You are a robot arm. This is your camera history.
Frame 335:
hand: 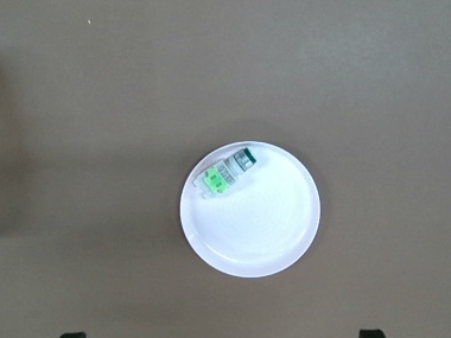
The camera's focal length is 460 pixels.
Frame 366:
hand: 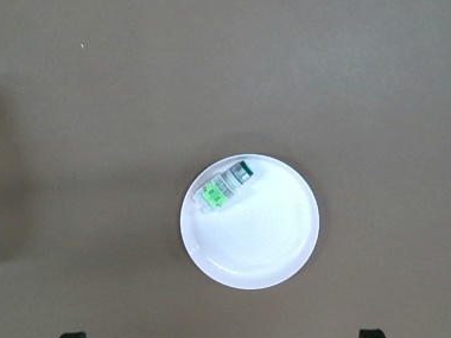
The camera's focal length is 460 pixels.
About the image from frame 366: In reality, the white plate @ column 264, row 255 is 19 cm wide.
